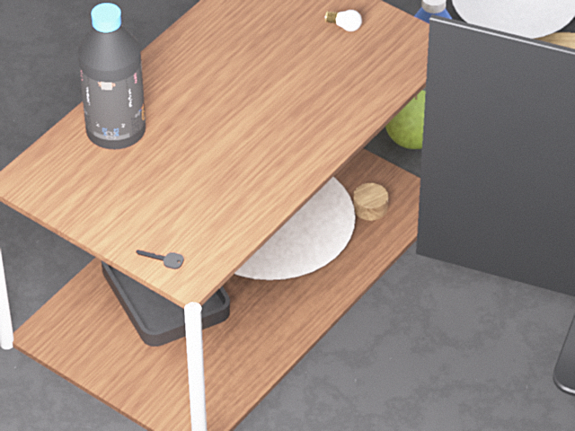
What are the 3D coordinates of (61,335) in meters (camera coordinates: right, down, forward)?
(-0.265, 0.141, 2.585)

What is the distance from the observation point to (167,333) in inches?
100.92

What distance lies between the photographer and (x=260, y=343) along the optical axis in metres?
2.58

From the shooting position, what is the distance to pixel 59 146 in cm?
243.2

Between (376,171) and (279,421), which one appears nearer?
(279,421)

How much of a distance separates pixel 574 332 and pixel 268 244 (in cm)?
38.5

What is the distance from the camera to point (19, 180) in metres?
2.40

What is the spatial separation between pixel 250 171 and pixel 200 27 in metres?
0.24

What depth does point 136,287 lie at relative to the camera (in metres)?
2.63

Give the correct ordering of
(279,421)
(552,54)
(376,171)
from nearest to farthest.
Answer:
(552,54) → (279,421) → (376,171)

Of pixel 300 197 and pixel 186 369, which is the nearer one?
pixel 300 197

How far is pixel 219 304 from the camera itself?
2612 millimetres

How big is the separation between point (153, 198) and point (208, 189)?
0.06 metres

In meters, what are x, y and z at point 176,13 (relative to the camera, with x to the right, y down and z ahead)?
(-0.150, -0.272, 2.979)

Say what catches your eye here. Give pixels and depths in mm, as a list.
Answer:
- key (168, 259): 2313 mm
- bulb (345, 19): 2543 mm

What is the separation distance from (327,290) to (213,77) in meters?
0.31

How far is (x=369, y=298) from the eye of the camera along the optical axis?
103.64 inches

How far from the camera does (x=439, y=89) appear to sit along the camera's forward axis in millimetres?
2375
